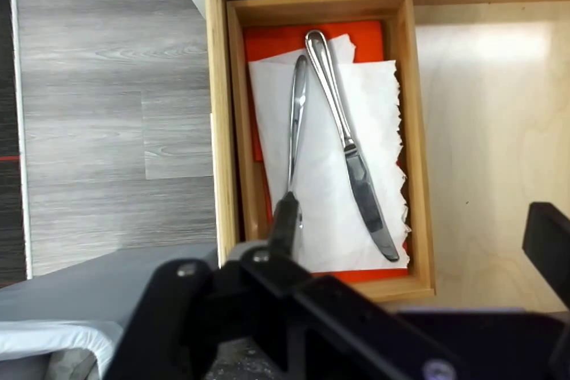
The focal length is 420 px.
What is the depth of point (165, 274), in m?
0.10
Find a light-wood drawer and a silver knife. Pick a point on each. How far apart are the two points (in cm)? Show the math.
Light-wood drawer: at (505, 139), depth ≈ 42.2 cm
Silver knife: at (339, 117), depth ≈ 38.9 cm
Offset in the image plane ≈ 16.8 cm
Depth offset = 42.2 − 38.9 = 3.3 cm
Total distance = √(offset in the image plane² + depth offset²) = √(16.8² + 3.3²) = 17.1 cm
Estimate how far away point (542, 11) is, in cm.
42.5
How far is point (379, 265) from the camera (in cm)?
39.1
